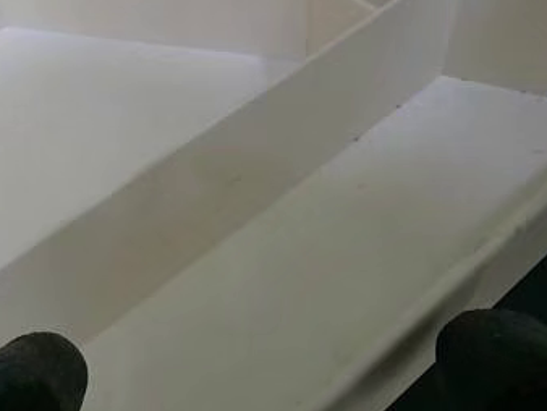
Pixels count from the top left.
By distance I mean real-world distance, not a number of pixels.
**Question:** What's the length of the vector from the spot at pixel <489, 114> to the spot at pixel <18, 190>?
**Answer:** 127 millimeters

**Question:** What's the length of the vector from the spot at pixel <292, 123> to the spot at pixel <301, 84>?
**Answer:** 9 millimeters

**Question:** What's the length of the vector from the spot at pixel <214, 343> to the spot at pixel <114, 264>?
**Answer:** 26 millimeters

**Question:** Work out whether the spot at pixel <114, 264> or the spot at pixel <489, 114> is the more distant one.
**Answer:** the spot at pixel <489, 114>

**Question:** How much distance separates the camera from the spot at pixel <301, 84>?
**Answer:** 160 millimeters

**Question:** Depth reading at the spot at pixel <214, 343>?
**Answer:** 133 millimeters

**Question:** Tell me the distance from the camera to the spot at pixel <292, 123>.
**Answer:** 162 millimeters

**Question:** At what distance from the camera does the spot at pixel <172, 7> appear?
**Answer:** 208 millimeters

